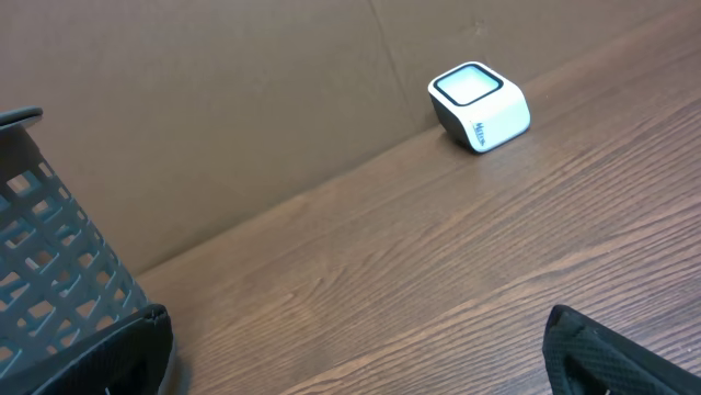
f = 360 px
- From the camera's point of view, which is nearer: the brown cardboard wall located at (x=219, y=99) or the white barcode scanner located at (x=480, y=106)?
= white barcode scanner
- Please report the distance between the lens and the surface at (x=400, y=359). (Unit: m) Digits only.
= 0.280
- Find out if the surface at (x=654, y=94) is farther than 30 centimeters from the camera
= yes
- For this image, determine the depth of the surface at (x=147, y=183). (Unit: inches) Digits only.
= 24.2
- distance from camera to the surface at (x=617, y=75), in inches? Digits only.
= 19.7
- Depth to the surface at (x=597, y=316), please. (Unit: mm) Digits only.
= 241
